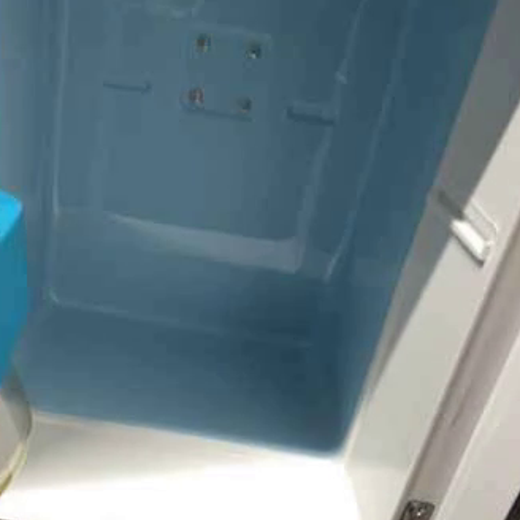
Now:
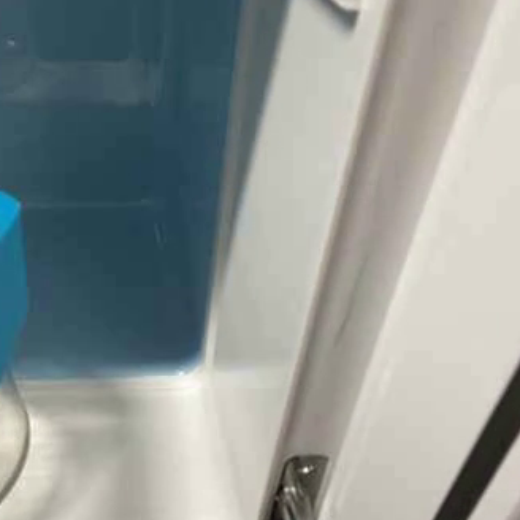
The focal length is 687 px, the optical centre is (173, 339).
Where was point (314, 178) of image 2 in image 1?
[449, 334]
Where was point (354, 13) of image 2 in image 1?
[480, 261]
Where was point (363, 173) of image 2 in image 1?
[477, 334]
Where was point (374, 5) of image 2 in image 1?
[491, 260]
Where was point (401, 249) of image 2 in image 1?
[493, 376]
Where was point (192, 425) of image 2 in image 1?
[331, 492]
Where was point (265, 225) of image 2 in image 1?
[411, 360]
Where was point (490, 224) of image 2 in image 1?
out of view
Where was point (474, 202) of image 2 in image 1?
out of view
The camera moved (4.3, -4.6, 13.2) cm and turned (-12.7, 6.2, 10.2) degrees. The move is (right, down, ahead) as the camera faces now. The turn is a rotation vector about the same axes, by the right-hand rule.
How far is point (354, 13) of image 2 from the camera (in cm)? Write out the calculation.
Same point in image 1: (480, 261)
Lens distortion: small
With the camera's turn undone = (480, 261) rotated by (12.7, -6.2, -10.2) degrees = (378, 58)
Shift in y = 58 - 13 = 45 px
Pixels from centre = 58 - 339 = -281 px
Depth = (focal length × move down - pixels from centre × move ahead) / shift = (687 × (-4.6) - (-281) × 13.2) / 45 = (-3160.2 - (-3709.2)) / 45 = 549 / 45 = 12.2 cm
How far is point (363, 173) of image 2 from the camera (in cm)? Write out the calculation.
Same point in image 1: (477, 334)
Lens distortion: small
With the camera's turn undone = (477, 334) rotated by (12.7, -6.2, -10.2) degrees = (382, 135)
Shift in y = 135 - 173 = -38 px
Pixels from centre = 135 - 339 = -204 px
Depth = (focal length × move down - pixels from centre × move ahead) / shift = (687 × (-4.6) - (-204) × 13.2) / (-38) = (-3160.2 - (-2692.8)) / (-38) = -467.4 / (-38) = 12.3 cm
